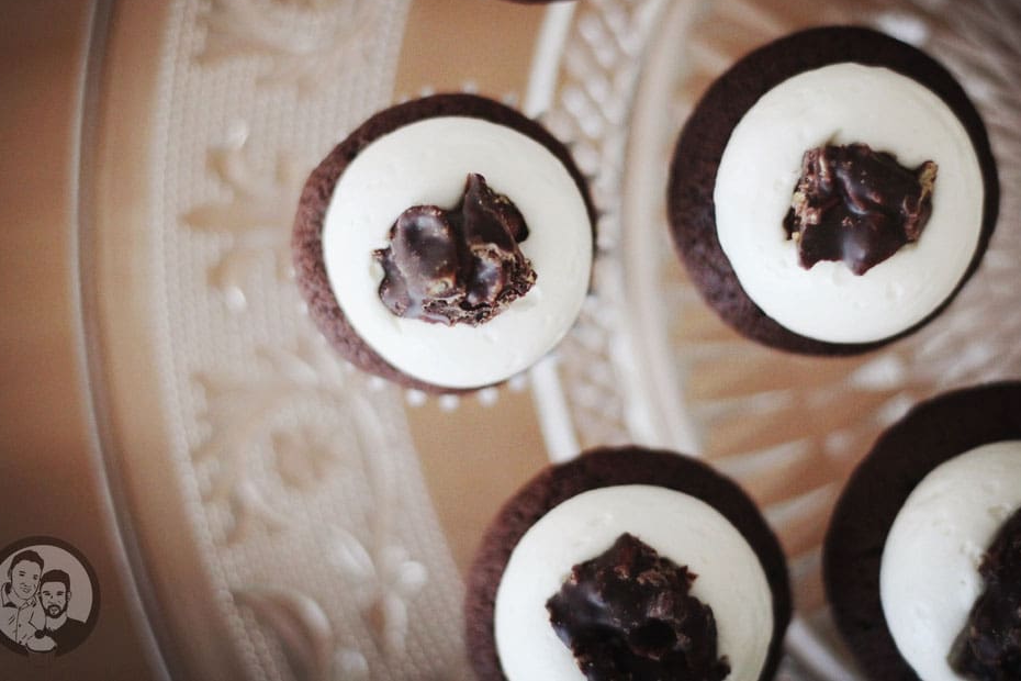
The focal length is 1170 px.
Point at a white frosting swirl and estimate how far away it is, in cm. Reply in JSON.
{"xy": [775, 179], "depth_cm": 17.7}
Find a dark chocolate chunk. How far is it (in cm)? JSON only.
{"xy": [456, 259], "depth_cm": 16.3}
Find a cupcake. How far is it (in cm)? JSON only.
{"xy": [832, 192], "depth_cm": 16.8}
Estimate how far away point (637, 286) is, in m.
0.212
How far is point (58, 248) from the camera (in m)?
0.195
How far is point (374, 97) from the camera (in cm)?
20.4
